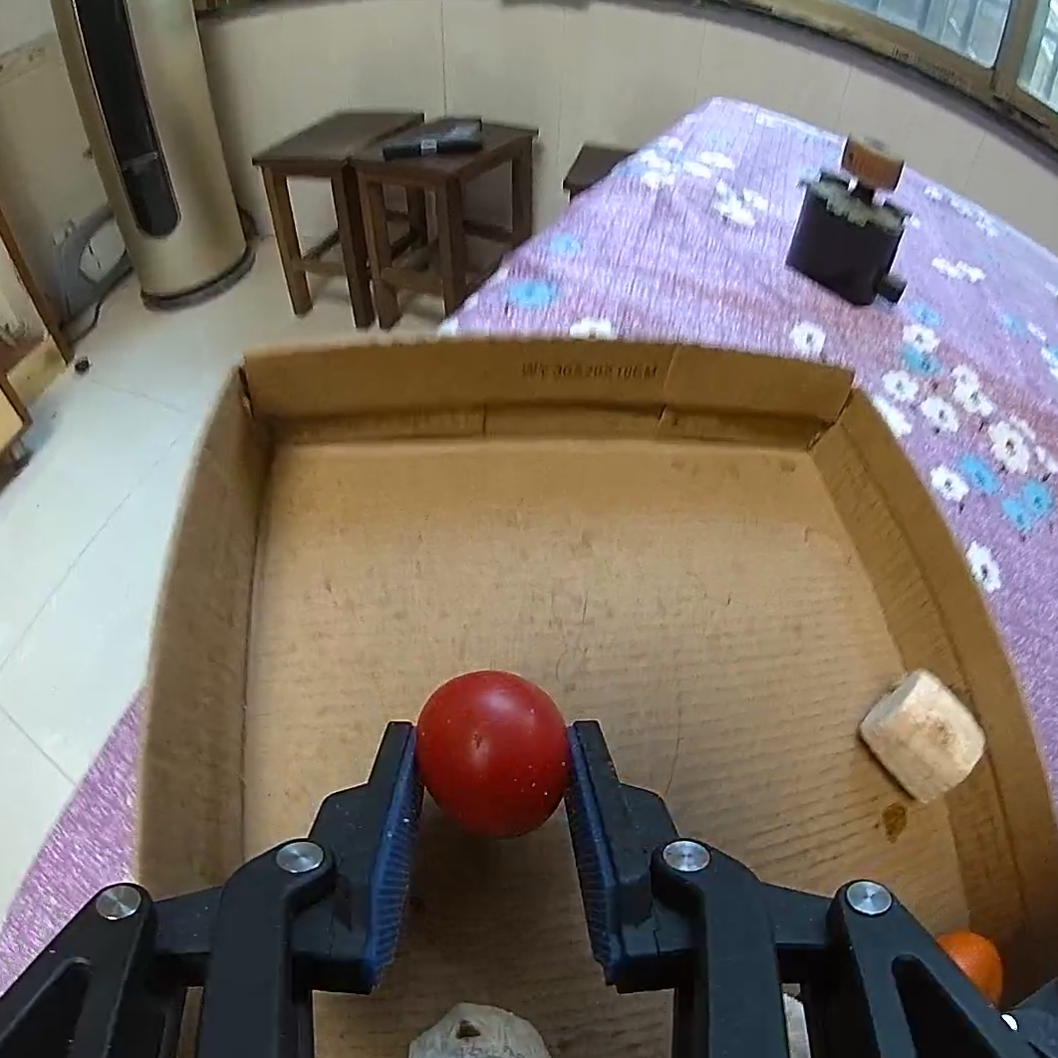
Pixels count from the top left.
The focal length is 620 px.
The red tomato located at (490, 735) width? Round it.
I'd say 3cm.
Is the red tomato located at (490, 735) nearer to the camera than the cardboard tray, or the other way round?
Looks like the red tomato.
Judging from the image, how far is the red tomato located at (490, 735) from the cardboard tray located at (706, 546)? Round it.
~10cm
